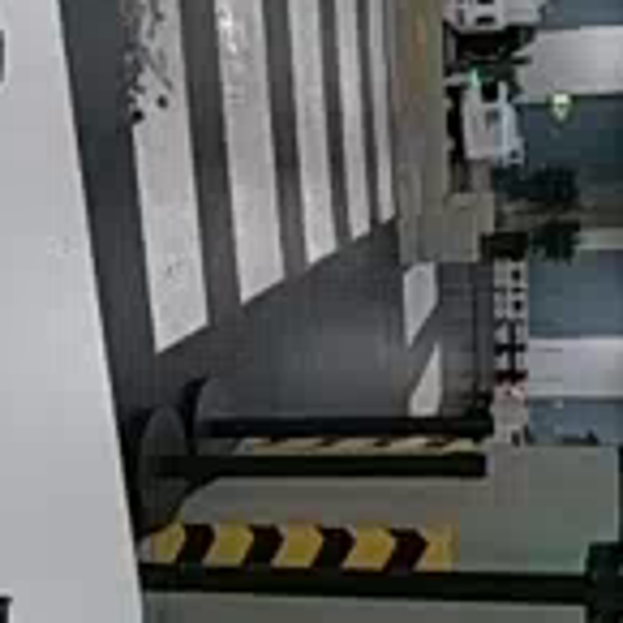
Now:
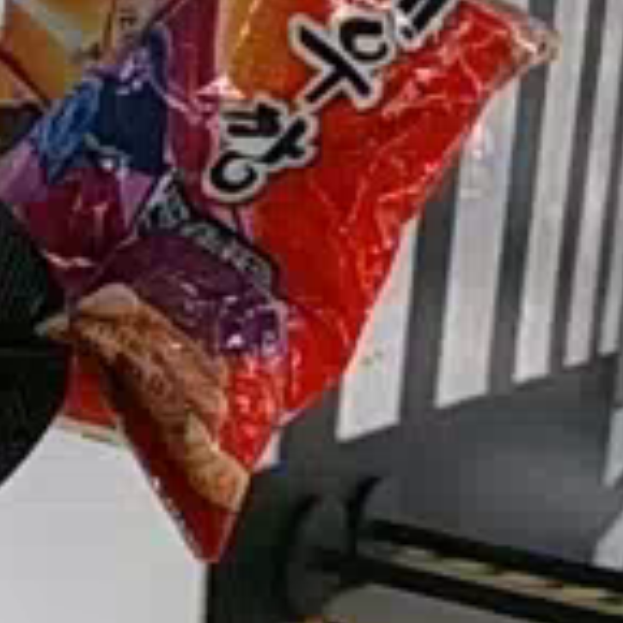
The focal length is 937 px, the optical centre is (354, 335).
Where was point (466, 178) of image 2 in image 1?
[227, 76]
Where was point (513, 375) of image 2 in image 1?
[306, 258]
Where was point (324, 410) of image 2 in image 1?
[139, 326]
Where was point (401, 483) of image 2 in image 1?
[225, 380]
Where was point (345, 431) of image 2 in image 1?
[162, 342]
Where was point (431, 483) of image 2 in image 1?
[252, 374]
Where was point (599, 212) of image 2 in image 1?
[355, 86]
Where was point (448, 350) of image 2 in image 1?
[242, 246]
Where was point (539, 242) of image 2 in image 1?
[306, 125]
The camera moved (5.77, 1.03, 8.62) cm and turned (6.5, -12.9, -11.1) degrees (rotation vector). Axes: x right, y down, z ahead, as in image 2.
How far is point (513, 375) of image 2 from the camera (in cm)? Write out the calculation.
Same point in image 1: (306, 258)
Lens distortion: small
With the camera's turn undone = (306, 258) rotated by (-6.5, 12.9, 11.1) degrees = (523, 377)
Parallax in x = 523 − 513 = 10 px
Pixels from centre = 523 − 354 = 169 px
Depth = (focal length × move right − pixels from centre × move ahead) ÷ parallax = (937 × 5.77 − 169 × 8.62) ÷ 10 = (5406.49 − 1456.78) ÷ 10 = 3949.71 ÷ 10 = 395.0 cm
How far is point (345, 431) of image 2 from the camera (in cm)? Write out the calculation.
Same point in image 1: (162, 342)
Lens distortion: small
With the camera's turn undone = (162, 342) rotated by (-6.5, 12.9, 11.1) degrees = (366, 431)
Parallax in x = 366 − 345 = 21 px
Pixels from centre = 366 − 354 = 12 px
Depth = (focal length × move right − pixels from centre × move ahead) ÷ parallax = (937 × 5.77 − 12 × 8.62) ÷ 21 = (5406.49 − 103.44) ÷ 21 = 5303.05 ÷ 21 = 252.5 cm
